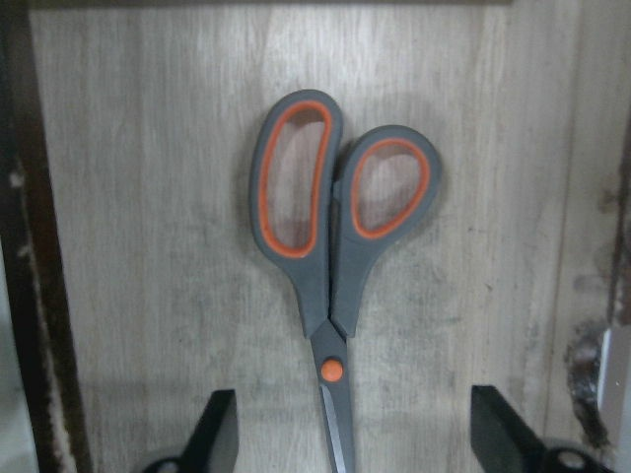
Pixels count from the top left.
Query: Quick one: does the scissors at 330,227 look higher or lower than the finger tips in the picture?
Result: higher
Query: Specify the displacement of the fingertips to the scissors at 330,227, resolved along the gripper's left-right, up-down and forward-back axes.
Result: 6 millimeters left, then 58 millimeters up, then 52 millimeters forward
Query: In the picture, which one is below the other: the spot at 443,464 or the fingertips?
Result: the spot at 443,464
